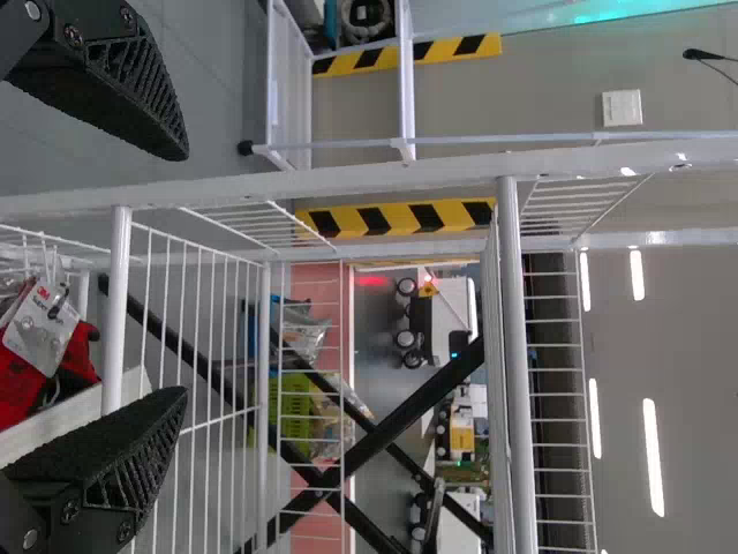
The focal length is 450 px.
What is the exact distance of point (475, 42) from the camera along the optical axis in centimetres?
164.7

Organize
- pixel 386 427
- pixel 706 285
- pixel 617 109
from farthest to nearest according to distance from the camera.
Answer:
pixel 617 109, pixel 386 427, pixel 706 285

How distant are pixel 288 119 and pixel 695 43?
1372 mm

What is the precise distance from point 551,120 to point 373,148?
2.035ft

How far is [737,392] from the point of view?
453 mm

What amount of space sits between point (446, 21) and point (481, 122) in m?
0.457

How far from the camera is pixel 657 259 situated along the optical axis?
485 millimetres

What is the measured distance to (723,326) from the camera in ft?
1.521

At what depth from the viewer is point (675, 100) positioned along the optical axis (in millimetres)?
1451

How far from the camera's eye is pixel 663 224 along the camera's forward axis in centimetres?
157.0

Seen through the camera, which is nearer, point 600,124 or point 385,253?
point 385,253

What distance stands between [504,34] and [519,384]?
173.3 centimetres

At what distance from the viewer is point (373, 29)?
1.770m

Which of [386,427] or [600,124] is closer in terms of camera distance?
[386,427]

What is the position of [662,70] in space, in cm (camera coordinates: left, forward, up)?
(-97.0, 147.7, 66.4)

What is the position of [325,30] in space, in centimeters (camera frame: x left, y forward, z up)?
(17.0, 181.1, 97.3)

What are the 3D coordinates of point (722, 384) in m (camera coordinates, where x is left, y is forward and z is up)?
(-0.361, 0.456, -0.115)

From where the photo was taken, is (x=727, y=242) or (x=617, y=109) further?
(x=617, y=109)

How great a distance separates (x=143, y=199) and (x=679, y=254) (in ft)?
1.697

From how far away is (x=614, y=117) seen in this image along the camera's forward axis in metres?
1.482

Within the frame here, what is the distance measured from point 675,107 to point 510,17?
0.641 meters

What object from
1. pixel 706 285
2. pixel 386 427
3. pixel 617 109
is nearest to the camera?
pixel 706 285

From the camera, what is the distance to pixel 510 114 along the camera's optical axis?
5.131ft
